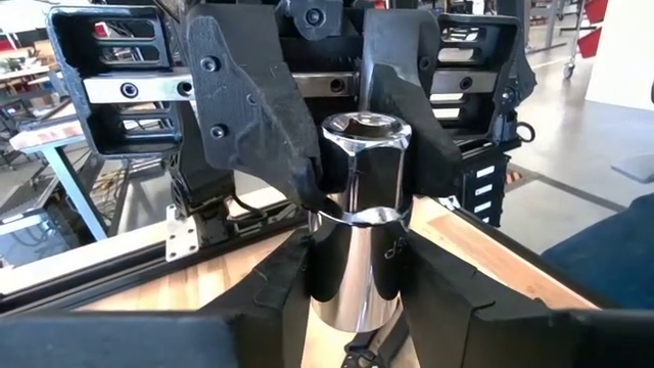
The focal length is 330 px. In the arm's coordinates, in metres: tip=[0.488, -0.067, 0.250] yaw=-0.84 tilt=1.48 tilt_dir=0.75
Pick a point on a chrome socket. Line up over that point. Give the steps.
Chrome socket: at (365, 221)
Spot straight below the gripper: (360, 244)
Offset right in the image: about 0.003 m
Offset up in the image: about -0.019 m (as if seen from straight overhead; perspective puts the point's pixel above the landing spot)
Image right, in the arm's axes = (cos(yaw), sin(yaw)) = (cos(-0.84), sin(-0.84)) = (0.667, -0.745)
Image up, in the arm's axes = (-sin(yaw), cos(yaw)) = (0.745, 0.667)
Move = offset right * image right + offset up * image up = 0.003 * (0.667, -0.745) + (-0.019) * (0.745, 0.667) = (-0.012, -0.015) m
New position = tip + move = (0.488, -0.067) + (-0.012, -0.015) = (0.476, -0.082) m
Distance to move = sqrt((-0.012)^2 + (-0.015)^2) = 0.019 m
Lined up before the move (within 0.02 m)? 0.019 < 0.02, so yes
